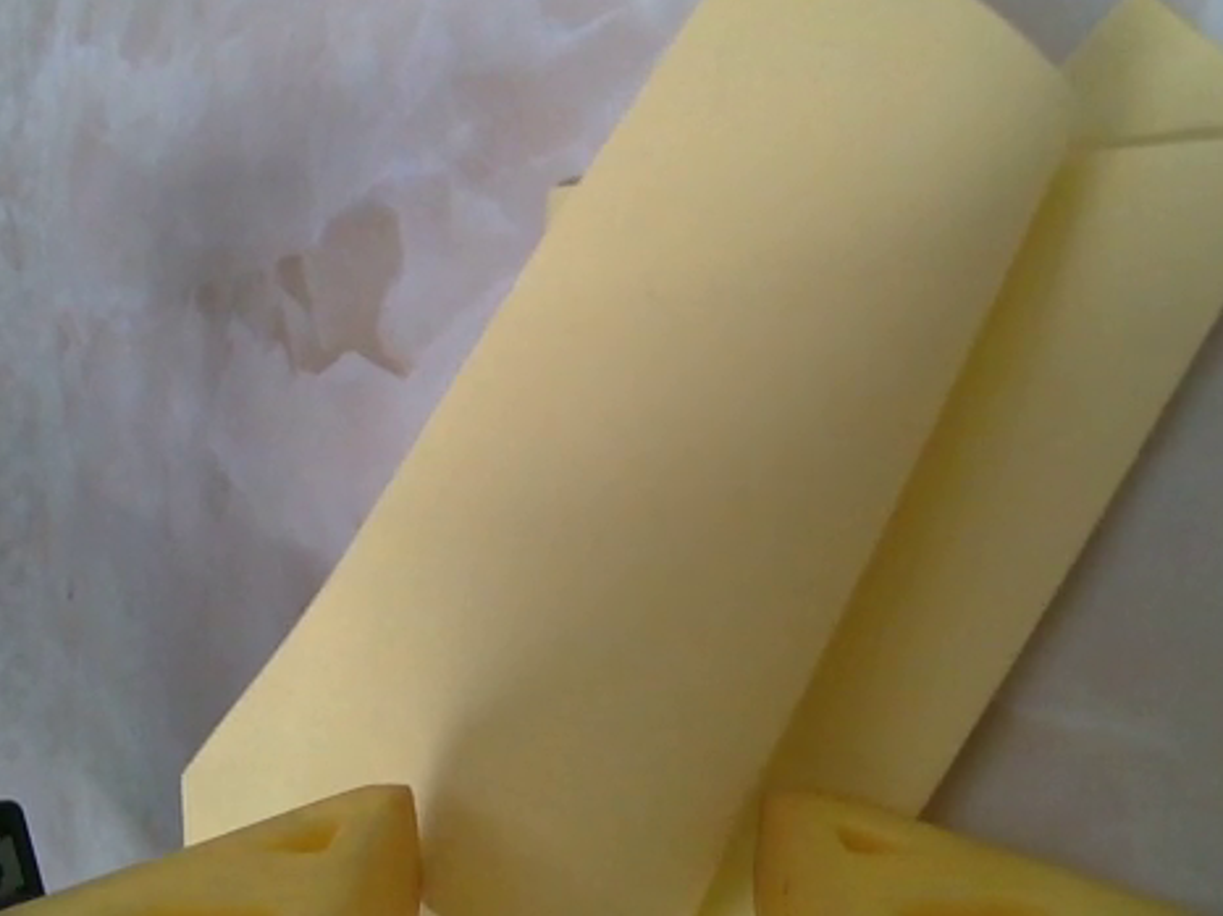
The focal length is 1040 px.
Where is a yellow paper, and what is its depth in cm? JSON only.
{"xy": [568, 633], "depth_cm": 9.1}
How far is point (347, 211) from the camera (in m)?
0.164
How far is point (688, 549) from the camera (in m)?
0.088
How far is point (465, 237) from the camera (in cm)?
14.1
